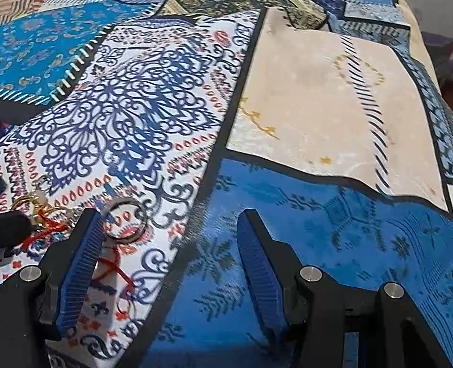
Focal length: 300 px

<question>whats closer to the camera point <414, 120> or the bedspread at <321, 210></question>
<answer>the bedspread at <321, 210></answer>
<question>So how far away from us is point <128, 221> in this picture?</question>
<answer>13.2 centimeters</answer>
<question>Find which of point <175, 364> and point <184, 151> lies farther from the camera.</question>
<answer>point <184, 151></answer>
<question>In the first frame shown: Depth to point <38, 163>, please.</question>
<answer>14.4 centimeters</answer>
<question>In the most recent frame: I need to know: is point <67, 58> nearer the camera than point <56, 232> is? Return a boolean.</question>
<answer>false</answer>
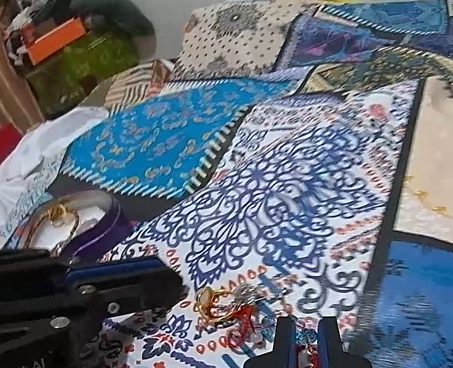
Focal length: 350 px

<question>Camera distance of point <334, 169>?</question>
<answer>19.2 centimeters</answer>
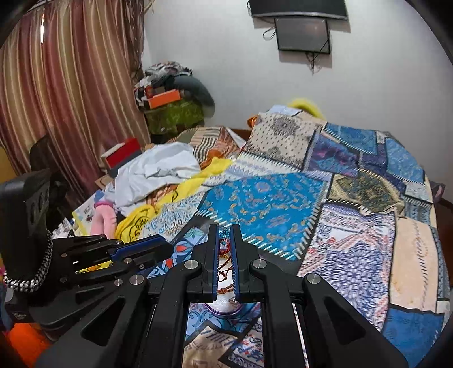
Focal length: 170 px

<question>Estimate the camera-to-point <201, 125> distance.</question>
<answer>181.3 centimeters</answer>
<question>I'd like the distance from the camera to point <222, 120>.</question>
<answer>172.2 centimeters</answer>
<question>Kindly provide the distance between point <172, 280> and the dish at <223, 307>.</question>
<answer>15.4 centimeters</answer>
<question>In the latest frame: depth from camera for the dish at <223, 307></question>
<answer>17.5 centimeters</answer>
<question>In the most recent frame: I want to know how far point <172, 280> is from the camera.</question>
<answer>6.5 centimeters</answer>
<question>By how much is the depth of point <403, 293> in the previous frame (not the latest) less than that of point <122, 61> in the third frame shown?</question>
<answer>112.9 centimeters</answer>
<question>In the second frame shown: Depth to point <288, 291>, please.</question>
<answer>14.0 centimeters</answer>
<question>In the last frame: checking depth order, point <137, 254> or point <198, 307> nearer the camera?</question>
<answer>point <137, 254></answer>
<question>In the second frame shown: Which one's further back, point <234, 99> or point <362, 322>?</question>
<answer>point <234, 99></answer>
